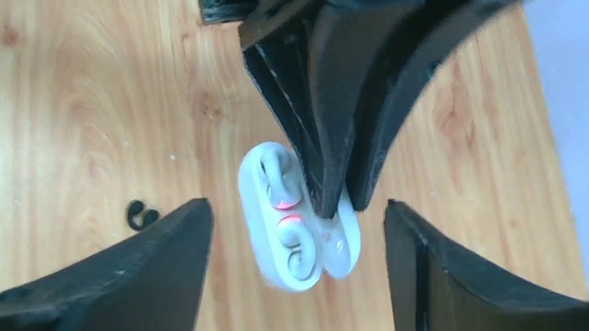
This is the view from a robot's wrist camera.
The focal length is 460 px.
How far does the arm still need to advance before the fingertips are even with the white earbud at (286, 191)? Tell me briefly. Still 32mm.
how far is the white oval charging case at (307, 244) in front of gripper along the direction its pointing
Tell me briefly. Roughly 15mm ahead of the tips.
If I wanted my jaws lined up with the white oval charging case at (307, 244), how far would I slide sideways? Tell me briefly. Something like 4mm to the right.
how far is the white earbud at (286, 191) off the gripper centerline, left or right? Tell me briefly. Around 5mm to the left.
